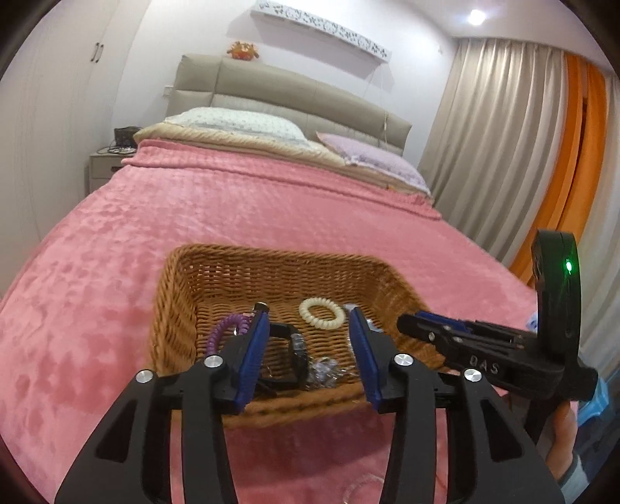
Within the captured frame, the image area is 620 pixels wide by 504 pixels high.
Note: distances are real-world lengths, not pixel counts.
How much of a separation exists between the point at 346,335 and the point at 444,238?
882 millimetres

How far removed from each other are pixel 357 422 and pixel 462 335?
0.414 ft

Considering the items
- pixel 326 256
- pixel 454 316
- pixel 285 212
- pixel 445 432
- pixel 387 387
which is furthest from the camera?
pixel 285 212

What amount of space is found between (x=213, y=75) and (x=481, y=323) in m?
1.704

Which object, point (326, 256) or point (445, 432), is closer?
point (445, 432)

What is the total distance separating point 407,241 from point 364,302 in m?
0.426

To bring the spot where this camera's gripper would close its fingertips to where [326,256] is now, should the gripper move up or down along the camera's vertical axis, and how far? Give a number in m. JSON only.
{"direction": "up", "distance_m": 0.035}

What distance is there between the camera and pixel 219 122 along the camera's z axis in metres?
0.894

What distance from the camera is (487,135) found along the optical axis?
4.568 ft

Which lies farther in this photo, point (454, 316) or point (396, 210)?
point (396, 210)

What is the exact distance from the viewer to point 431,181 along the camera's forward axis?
6.823 feet

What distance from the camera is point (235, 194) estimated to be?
60.0 centimetres

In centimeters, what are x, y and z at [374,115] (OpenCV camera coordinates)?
(50.3, -110.9, 159.1)

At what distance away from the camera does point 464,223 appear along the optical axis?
1.716 m

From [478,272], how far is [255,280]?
0.766 m

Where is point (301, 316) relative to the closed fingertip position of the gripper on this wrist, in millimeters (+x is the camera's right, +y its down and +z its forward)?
(-9, 31, 124)

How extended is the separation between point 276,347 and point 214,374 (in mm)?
151

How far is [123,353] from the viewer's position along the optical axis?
6.12 inches

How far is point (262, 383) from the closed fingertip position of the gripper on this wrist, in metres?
0.078

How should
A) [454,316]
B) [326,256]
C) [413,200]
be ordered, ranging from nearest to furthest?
1. [326,256]
2. [454,316]
3. [413,200]

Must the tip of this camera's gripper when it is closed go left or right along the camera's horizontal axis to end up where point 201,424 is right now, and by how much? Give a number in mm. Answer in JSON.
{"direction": "left", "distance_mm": 30}

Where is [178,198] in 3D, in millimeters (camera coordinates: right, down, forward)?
(-300, -132, 471)

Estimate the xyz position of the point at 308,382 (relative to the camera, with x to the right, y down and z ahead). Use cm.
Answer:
(-0.1, 11.1, 18.9)

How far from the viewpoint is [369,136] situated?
1.677m

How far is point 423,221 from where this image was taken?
41.49 inches

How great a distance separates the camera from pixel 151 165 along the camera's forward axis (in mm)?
623

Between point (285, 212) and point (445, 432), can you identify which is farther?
point (285, 212)
